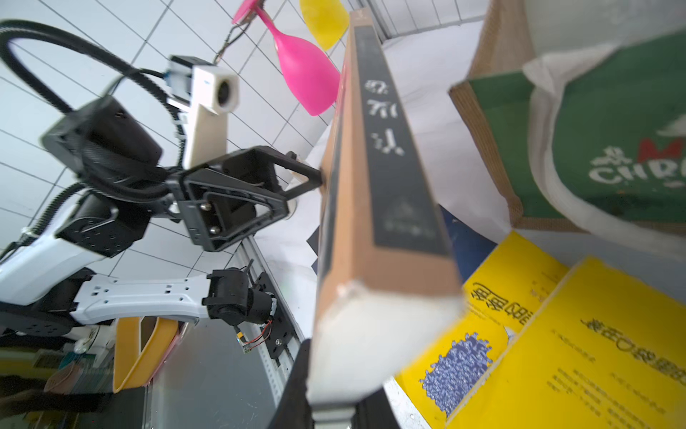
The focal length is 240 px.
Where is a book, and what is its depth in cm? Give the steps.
Position in the image: (513, 282)
Edge pixels: (414, 404), (539, 248)
Span in the image = √((539 - 414)² + (404 - 248)²) = 200 px
Physical span ≈ 20.7 cm
Depth = focal length × physical span / span in the image = 240 × 20.7 / 200 = 24.8 cm
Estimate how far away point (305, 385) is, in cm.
6.7
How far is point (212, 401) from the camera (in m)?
0.546
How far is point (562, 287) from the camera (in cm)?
22.3
